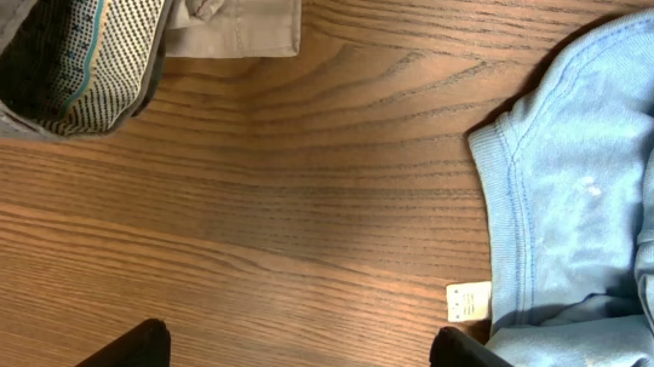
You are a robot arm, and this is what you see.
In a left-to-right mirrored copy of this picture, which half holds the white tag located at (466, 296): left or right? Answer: left
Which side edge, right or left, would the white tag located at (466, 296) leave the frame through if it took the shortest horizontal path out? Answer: right
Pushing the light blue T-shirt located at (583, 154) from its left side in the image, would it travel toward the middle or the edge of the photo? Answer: the edge
